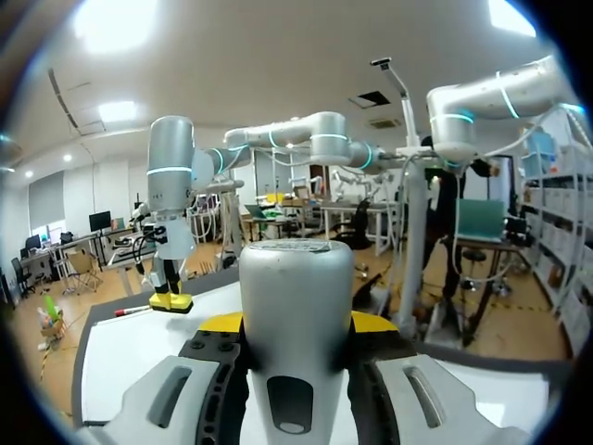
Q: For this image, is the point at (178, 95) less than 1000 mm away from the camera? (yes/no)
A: No.
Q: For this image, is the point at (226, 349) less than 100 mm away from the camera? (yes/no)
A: Yes.
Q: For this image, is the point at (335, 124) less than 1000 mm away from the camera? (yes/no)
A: Yes.
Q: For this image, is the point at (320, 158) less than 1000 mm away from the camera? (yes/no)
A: Yes.
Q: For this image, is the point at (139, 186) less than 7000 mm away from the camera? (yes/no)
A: Yes.
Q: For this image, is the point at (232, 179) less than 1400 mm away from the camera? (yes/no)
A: No.
